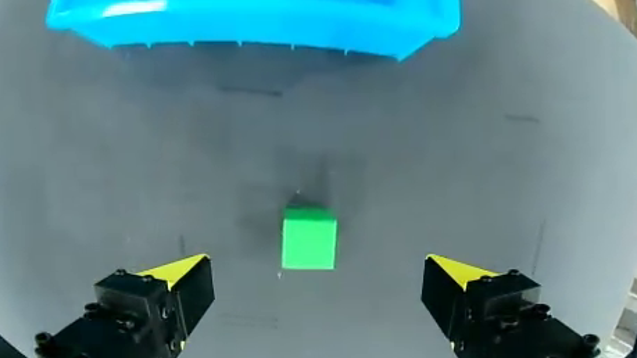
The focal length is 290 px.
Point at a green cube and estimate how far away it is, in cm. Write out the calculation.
Position in the image: (310, 240)
Opposite edges: (282, 237), (336, 237)
Span in pixels = 336 − 282 = 54 px
Physical span ≈ 2.9 cm
Distance = focal length × physical span ÷ span in pixels = 290 × 2.9 ÷ 54 = 15.6 cm
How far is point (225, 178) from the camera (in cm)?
17.5
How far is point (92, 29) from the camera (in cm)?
11.7
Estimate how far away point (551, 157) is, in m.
0.206
